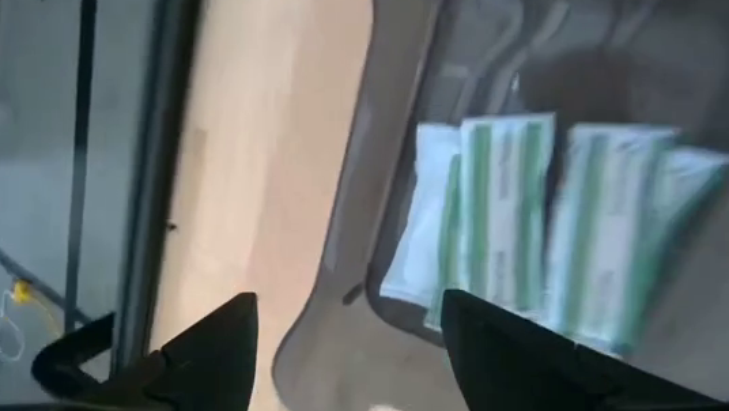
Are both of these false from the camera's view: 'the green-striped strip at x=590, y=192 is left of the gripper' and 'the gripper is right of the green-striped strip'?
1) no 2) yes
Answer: 2)
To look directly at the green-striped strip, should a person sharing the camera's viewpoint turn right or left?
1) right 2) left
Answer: 1)
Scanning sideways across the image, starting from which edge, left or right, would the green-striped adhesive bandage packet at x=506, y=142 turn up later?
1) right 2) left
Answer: 2)
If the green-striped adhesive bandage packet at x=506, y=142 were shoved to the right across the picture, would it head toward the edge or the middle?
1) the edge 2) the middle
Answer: 1)
